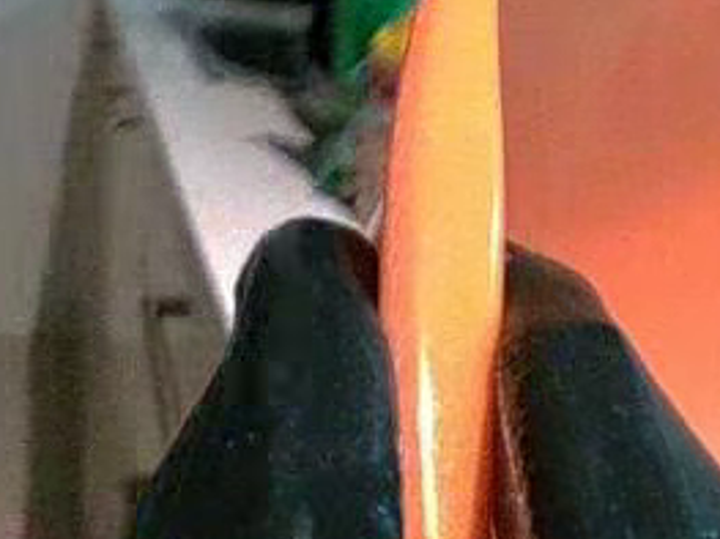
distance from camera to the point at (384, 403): 7 cm.
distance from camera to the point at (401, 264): 8 cm.
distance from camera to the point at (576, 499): 6 cm.
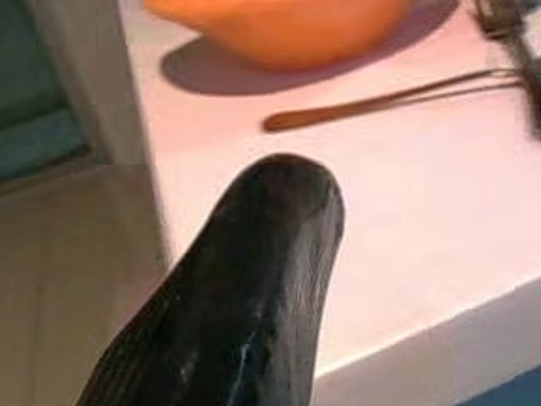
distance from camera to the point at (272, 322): 7 cm.
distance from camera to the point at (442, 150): 32 cm.
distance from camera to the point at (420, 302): 25 cm.
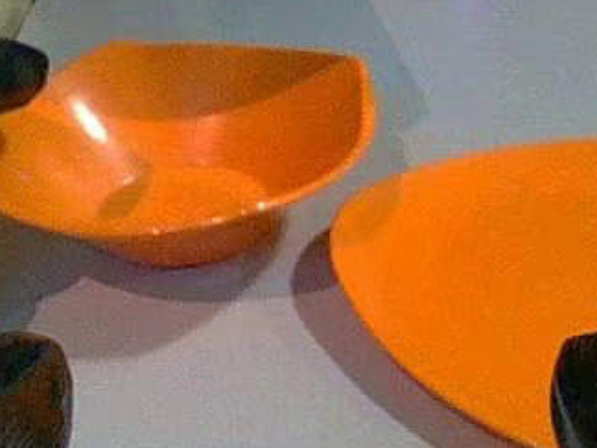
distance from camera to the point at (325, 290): 31 cm.
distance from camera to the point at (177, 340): 29 cm.
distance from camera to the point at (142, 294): 32 cm.
